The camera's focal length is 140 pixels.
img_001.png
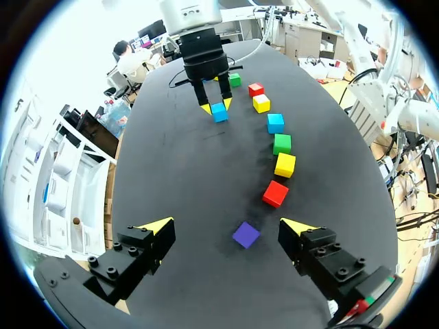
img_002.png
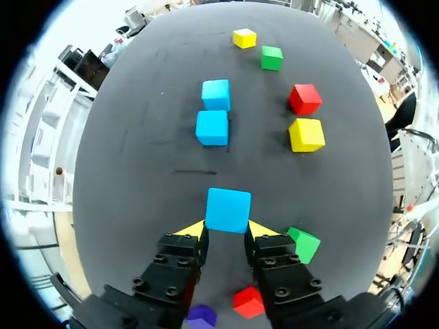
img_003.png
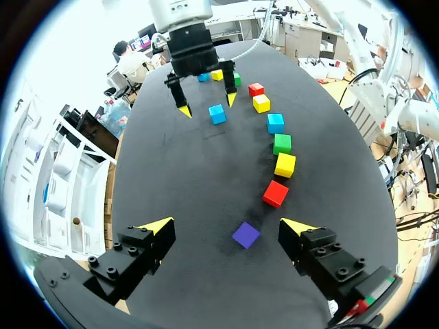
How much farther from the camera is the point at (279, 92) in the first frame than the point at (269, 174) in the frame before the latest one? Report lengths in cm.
18.3 centimeters

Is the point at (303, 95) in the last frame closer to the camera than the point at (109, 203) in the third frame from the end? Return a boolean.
true

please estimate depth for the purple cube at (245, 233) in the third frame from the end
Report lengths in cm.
19.2 centimeters

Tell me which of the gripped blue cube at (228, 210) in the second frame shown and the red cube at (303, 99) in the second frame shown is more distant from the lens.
the red cube

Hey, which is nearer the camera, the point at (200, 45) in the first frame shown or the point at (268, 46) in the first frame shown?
the point at (200, 45) in the first frame shown

